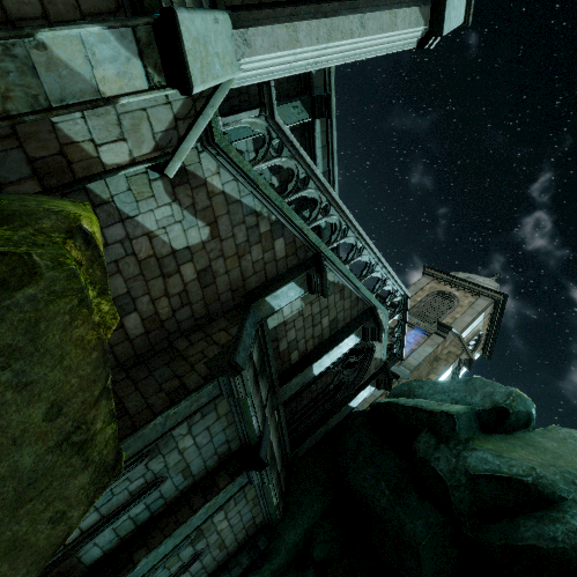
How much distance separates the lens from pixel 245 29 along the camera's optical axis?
5.18 meters

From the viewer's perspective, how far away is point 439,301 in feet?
81.7

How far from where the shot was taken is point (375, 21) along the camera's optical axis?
265 inches

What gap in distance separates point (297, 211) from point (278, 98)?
337cm

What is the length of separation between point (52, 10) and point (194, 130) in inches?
87.0

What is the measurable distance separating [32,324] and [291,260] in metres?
7.19

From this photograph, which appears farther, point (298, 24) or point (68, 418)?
point (298, 24)

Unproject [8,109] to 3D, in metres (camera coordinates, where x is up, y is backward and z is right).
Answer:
(1.64, -3.29, -2.56)

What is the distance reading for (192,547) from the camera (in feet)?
30.0

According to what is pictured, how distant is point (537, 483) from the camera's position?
25.7 ft

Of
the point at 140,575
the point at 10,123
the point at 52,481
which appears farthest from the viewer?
the point at 140,575

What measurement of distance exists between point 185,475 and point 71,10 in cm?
805

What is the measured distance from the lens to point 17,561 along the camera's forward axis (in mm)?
2222

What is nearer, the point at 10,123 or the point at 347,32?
the point at 10,123

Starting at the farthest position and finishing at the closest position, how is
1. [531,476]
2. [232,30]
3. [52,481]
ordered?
[531,476]
[232,30]
[52,481]

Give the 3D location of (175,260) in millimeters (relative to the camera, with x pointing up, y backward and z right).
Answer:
(535, -6973, -2162)

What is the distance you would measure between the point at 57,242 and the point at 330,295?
861cm

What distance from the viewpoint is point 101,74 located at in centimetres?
366

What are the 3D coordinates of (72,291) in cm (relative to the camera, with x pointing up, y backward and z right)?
(-2, -249, -148)

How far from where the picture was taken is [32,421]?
2232 mm

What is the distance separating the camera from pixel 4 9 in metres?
3.25

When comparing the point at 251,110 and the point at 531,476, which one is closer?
the point at 251,110

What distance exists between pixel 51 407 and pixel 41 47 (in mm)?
3182
